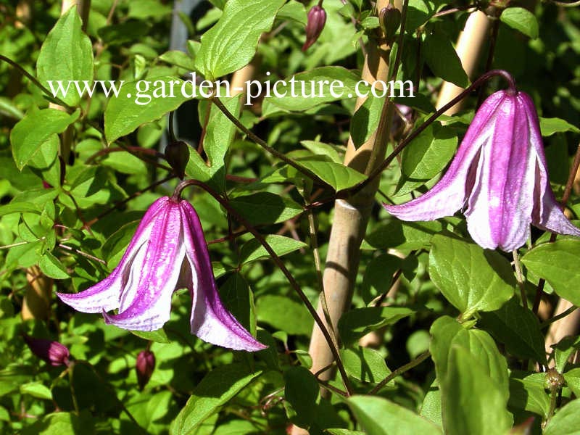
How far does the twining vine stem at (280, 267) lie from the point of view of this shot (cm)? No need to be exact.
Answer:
44
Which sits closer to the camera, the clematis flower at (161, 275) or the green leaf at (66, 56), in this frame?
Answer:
clematis flower
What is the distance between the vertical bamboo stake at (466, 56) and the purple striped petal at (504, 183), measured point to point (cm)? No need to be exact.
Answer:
17
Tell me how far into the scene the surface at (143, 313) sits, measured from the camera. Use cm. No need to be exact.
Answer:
40
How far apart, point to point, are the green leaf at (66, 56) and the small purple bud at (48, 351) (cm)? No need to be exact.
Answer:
16
